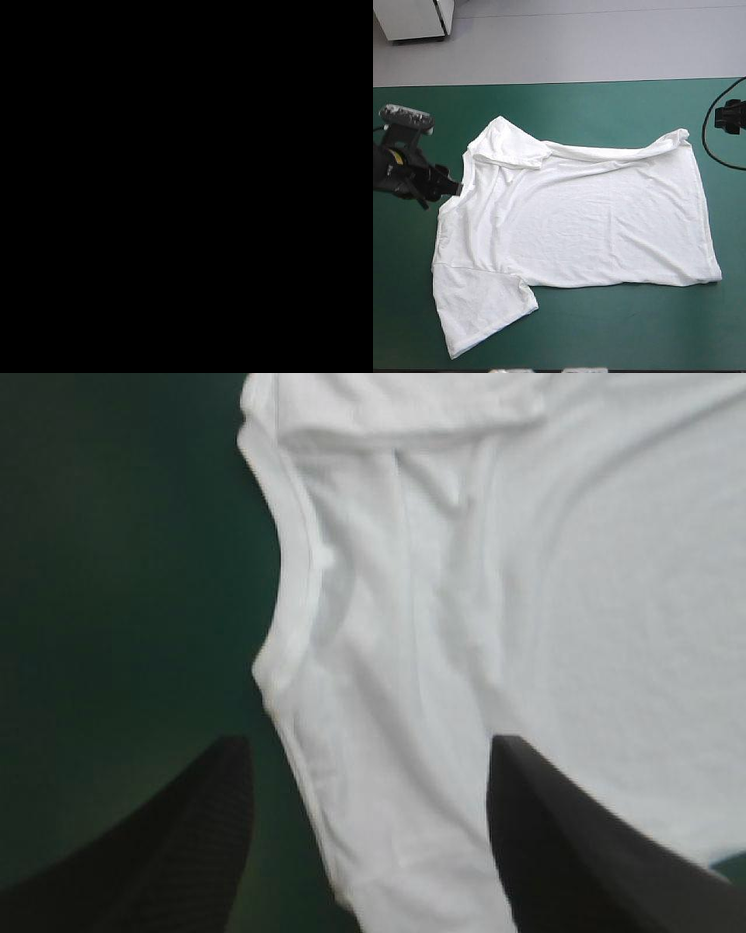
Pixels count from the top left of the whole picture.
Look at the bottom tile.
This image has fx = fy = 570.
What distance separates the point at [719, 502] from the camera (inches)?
13.6
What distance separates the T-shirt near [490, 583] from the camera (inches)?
13.6
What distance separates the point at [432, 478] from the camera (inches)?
14.3
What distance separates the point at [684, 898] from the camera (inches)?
2.5
